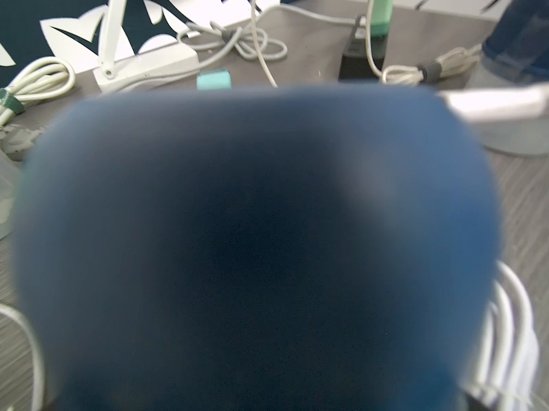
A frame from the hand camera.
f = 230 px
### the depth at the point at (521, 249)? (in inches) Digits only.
6.1

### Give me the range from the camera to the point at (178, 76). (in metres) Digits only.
0.329

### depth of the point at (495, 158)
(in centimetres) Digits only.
20.5

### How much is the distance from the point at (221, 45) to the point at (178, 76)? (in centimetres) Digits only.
12.6

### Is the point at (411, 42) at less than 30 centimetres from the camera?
Nope.

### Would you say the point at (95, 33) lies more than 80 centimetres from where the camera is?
Nope.

